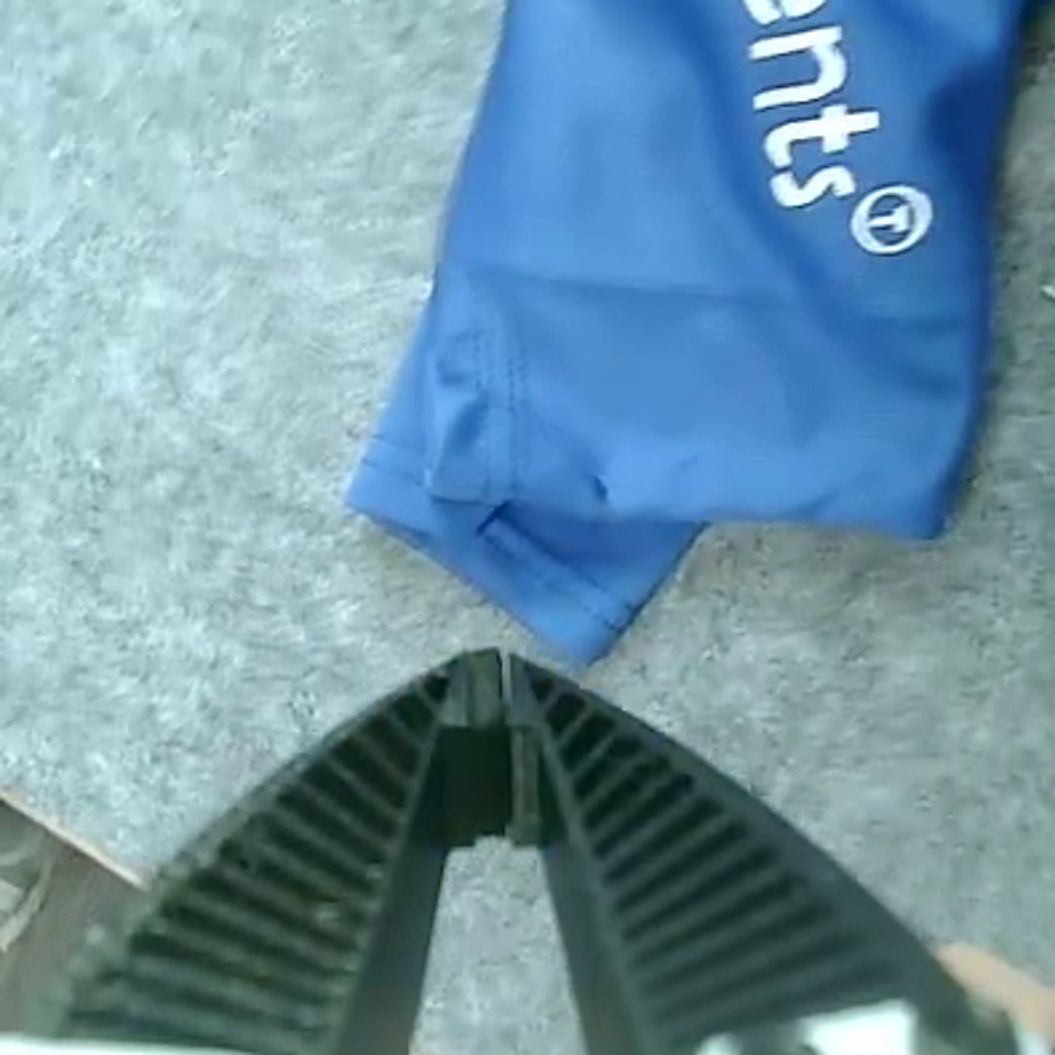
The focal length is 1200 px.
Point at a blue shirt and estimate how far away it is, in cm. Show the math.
Position in the image: (754, 289)
Edge pixels: (496, 56), (991, 283)
Apparent span = √((991 - 496)² + (283 - 56)²) = 545 px
Real span ≈ 10.5 cm
Depth = focal length · real span / apparent span = 1200 · 10.5 / 545 = 23.1 cm
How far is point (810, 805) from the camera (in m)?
0.261
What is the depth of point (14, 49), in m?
0.287
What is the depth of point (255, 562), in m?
0.284
